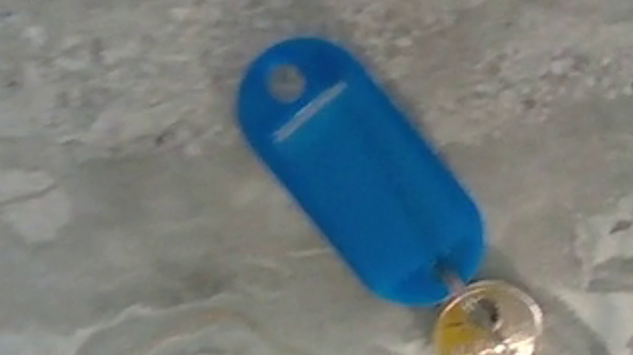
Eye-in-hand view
Length of the blue-headed key (longest side)?
=> 4.8 cm.
Would you mind estimating how wide the blue-headed key is?
=> 2.2 cm.
Where along the depth axis is the blue-headed key, counting from the camera?
=> 12.5 cm.
